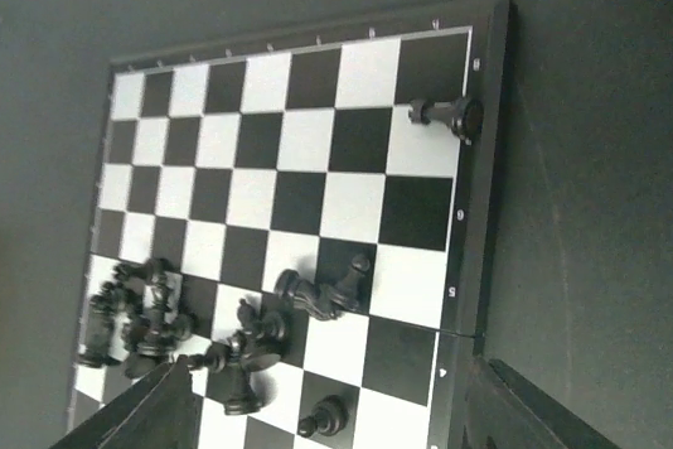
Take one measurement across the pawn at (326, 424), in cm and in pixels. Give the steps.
Actual size ≈ 1.5 cm
Opposite edges: (312, 410), (335, 433)
Apparent size = √((335 - 312)² + (433 - 410)²) = 33 px
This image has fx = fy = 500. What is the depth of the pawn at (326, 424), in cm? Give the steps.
Depth = focal length · actual size / apparent size = 500 · 1.5 / 33 = 22.7 cm
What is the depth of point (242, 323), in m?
0.250
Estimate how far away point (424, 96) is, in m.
0.216
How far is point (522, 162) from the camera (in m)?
0.205
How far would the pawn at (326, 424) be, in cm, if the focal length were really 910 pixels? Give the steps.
Depth = focal length · actual size / apparent size = 910 · 1.5 / 33 = 41.4 cm
